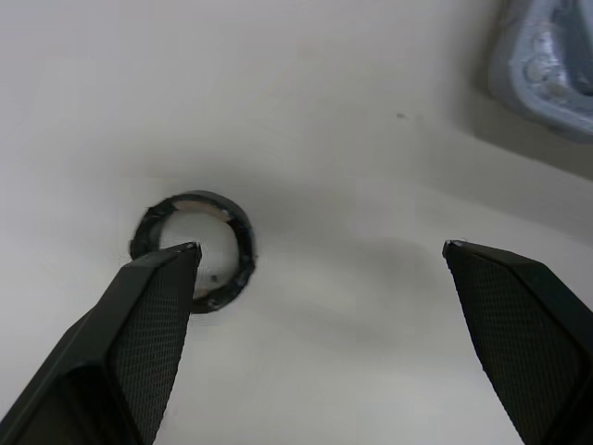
distant one of the point at (79, 332), the point at (403, 145): point at (403, 145)
the point at (391, 117) camera range (cm): 12.3
depth reading for the point at (485, 73) (cm): 11.9
depth to the point at (478, 130) (cm): 12.1
nearest pick (the point at (179, 195), the point at (514, 379)): point at (514, 379)
